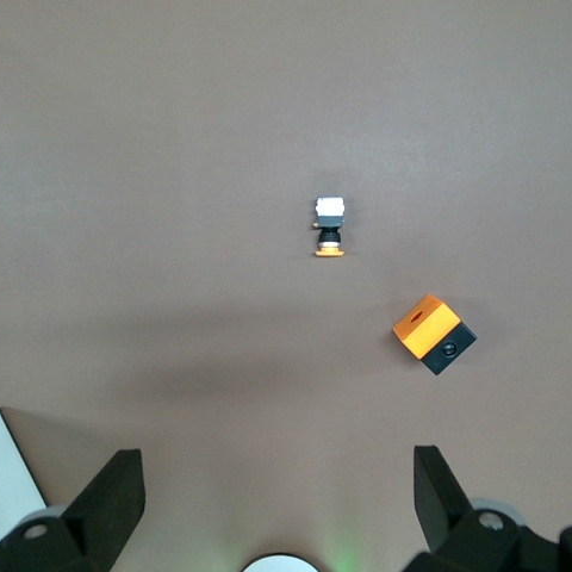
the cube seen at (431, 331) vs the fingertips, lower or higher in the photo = higher
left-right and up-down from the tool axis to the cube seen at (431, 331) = 16.7 centimetres to the right, 4.2 centimetres down
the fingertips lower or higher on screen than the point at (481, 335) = lower
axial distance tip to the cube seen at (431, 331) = 40.6 centimetres
